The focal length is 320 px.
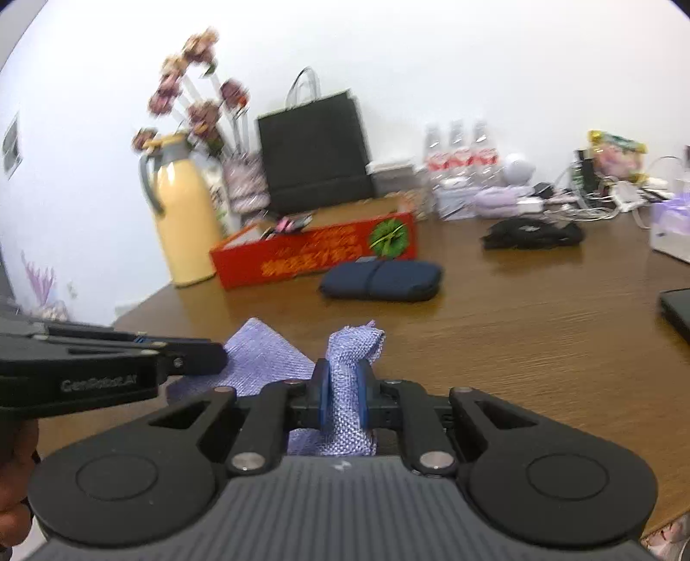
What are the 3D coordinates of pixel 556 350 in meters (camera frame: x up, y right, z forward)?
(-0.046, 0.162, 0.205)

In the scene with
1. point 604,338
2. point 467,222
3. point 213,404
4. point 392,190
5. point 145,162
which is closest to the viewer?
point 213,404

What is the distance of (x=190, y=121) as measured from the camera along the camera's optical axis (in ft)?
1.974

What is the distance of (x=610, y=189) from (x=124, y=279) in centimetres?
166.8

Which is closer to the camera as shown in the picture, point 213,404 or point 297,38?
point 213,404

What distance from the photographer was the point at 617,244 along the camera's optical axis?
34.7 centimetres

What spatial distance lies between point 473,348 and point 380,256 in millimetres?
243

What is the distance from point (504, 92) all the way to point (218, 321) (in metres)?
0.797

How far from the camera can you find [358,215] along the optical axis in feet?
2.119

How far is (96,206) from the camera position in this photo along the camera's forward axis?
1.002 meters

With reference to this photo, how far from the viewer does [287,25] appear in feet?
2.088

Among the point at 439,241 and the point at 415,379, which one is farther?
the point at 439,241

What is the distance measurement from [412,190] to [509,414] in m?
0.655

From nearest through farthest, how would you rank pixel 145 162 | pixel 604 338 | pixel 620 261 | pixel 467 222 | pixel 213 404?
pixel 213 404
pixel 604 338
pixel 620 261
pixel 145 162
pixel 467 222

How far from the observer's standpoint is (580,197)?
579 mm

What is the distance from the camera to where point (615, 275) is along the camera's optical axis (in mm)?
276

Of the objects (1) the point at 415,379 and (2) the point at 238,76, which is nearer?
(1) the point at 415,379

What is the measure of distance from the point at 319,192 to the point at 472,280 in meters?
0.470

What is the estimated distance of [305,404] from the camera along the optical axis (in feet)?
0.294

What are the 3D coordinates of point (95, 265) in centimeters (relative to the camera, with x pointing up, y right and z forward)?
(11.1, -112.2, 112.7)

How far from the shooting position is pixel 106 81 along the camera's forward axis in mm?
768

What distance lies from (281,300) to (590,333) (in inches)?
13.86

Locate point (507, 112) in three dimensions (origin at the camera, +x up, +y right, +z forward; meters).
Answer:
(0.438, 0.401, 0.634)
